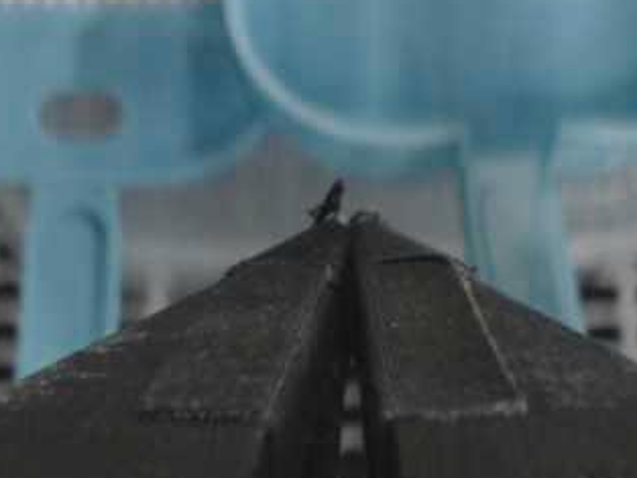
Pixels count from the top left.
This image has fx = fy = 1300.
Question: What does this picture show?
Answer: It shows two dark gripper fingers meeting at a point, with blurry light blue plastic objects behind them.

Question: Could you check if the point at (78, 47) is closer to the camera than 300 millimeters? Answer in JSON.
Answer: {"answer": false}

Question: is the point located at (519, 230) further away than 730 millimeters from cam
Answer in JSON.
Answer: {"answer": false}

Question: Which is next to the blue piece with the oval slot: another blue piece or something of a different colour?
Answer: Another blue piece, with a rounded edge, is next to the one with the oval slot.

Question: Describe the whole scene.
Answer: Two dark, worn gripper fingers come up from the bottom of the view and nearly touch at their tips, where a small dark scrap sticks up. Behind them are out-of-focus light blue plastic shapes with narrower parts extending downward. The background beyond is a blurry grey with some darker patches at the sides.

